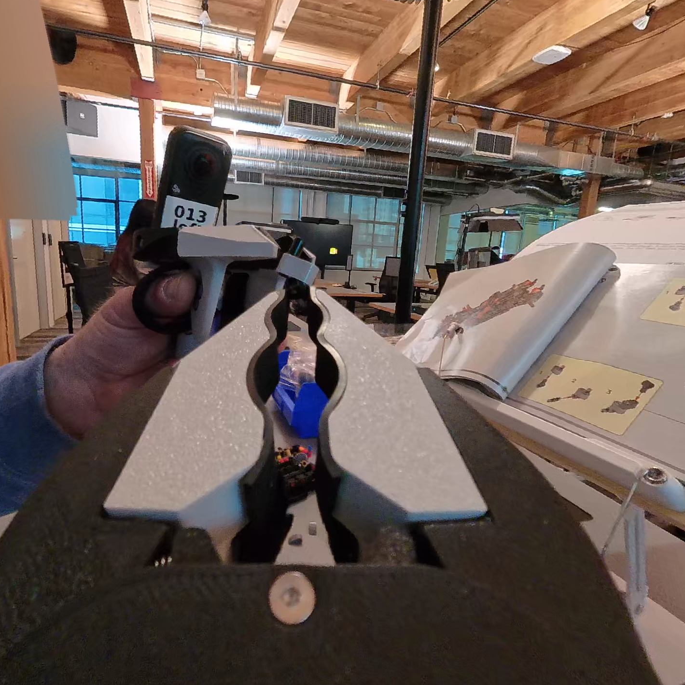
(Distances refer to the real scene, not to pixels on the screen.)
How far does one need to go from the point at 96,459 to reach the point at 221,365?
0.108ft

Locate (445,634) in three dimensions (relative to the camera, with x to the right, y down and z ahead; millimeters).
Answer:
(12, 35, 50)

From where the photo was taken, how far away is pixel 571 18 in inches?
139.35

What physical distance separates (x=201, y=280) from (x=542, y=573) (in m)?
0.181

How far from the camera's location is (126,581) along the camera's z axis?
0.049 meters

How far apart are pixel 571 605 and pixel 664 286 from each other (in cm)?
41.6

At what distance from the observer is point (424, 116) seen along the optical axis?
1.134m

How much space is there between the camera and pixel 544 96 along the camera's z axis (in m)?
5.140

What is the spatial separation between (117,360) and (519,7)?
16.405 ft

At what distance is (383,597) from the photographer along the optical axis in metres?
0.052

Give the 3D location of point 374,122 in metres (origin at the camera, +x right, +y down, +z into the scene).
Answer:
(0.355, -2.796, 4.895)

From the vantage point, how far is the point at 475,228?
243.6cm

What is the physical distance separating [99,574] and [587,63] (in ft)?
20.593

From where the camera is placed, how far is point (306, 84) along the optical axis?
4749 mm

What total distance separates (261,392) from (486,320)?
15.75 inches

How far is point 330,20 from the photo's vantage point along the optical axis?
381.5cm

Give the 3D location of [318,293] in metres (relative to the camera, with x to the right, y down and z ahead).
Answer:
(-0.009, -0.016, 0.127)

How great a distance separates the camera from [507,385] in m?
0.385
